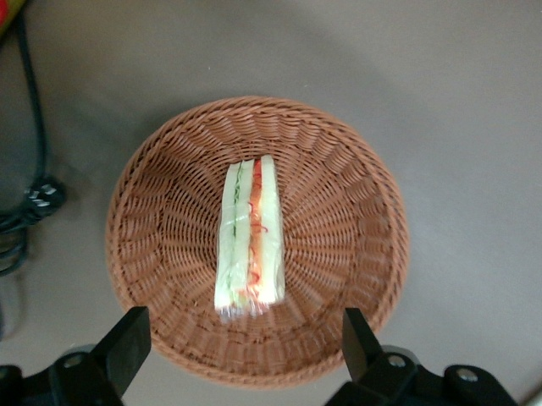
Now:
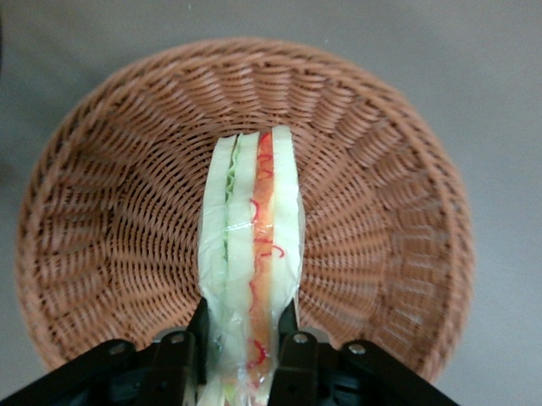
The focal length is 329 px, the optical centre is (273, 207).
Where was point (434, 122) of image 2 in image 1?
[386, 138]
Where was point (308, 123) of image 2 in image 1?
[294, 145]
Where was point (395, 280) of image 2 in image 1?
[361, 253]
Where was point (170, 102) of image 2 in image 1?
[200, 138]
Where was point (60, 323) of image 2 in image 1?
[133, 286]
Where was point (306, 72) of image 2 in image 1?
[287, 116]
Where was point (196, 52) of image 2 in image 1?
[216, 107]
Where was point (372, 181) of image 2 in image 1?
[341, 183]
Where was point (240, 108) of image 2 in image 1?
[247, 137]
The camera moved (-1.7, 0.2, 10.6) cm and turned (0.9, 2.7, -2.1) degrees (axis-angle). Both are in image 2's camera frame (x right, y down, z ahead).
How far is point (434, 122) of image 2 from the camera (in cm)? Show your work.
In image 1: (386, 138)
Lens distortion: small
Corrected for the turn = (386, 138) rotated by (-0.9, -2.7, 2.1) degrees = (371, 148)
Disparity in x = 371 - 434 = -63 px
Pixels from centre = 371 - 273 = 98 px
Depth = (focal length × move right - pixels from centre × move ahead) / disparity = (329 × (-1.7) - 98 × 10.6) / (-63) = (-559.3 - 1038.8) / (-63) = -1598.1 / (-63) = 25.4 cm
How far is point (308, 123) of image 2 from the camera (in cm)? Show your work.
In image 1: (294, 145)
Lens distortion: small
Corrected for the turn = (294, 145) rotated by (-0.9, -2.7, 2.1) degrees = (281, 151)
Disparity in y = 151 - 123 = 28 px
Pixels from centre = 151 - 207 = -56 px
Depth = (focal length × move down - pixels from centre × move ahead) / disparity = (329 × 0.2 - (-56) × 10.6) / 28 = (65.8 - (-593.6)) / 28 = 659.4 / 28 = 23.6 cm
